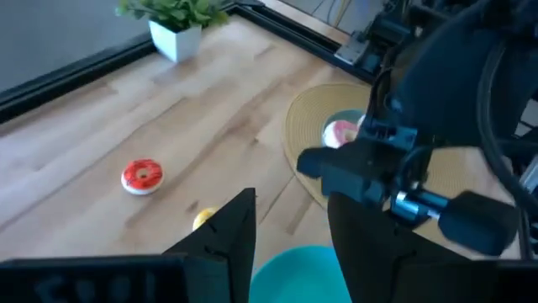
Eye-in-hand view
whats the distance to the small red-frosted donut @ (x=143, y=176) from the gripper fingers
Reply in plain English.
From the end effector fingertips to the small red-frosted donut @ (x=143, y=176) it is 13.1 inches.
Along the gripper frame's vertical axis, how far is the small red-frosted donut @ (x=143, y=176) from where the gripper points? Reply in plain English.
The up/down offset of the small red-frosted donut @ (x=143, y=176) from the tool axis, in the tool frame, is 4.1 inches down.
